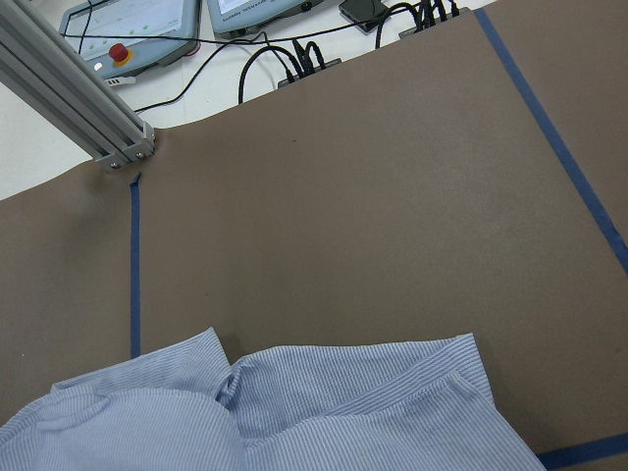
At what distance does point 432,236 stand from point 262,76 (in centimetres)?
42.4

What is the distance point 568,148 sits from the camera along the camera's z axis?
367 mm

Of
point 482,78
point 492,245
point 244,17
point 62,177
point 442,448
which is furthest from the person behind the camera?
point 244,17

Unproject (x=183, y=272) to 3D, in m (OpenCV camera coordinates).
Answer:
(-0.124, 0.036, 0.430)

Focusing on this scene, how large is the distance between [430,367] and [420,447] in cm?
5.3

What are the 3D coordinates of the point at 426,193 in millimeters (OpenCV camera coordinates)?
(95, -34, 388)

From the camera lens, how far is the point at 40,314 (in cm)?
46.0

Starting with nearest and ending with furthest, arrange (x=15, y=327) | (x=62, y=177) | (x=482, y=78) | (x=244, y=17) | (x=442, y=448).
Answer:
1. (x=442, y=448)
2. (x=482, y=78)
3. (x=15, y=327)
4. (x=62, y=177)
5. (x=244, y=17)

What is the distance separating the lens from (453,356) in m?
0.316

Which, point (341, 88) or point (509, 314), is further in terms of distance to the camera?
point (341, 88)

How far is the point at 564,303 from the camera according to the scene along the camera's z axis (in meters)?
0.317

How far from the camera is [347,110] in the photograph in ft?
1.499

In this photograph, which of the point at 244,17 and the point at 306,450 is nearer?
the point at 306,450

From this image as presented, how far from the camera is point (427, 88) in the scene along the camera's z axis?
1.437ft

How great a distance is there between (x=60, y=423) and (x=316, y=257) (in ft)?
0.861

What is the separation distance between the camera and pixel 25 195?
55.3cm

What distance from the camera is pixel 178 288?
1.388 feet

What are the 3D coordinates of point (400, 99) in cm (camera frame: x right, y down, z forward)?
(8.4, -13.1, 44.3)

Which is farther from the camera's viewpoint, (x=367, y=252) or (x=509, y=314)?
(x=367, y=252)

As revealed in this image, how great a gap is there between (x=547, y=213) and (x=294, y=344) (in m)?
0.222

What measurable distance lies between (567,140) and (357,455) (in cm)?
29.4

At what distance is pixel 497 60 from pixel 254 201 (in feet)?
0.876

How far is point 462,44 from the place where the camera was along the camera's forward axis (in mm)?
450
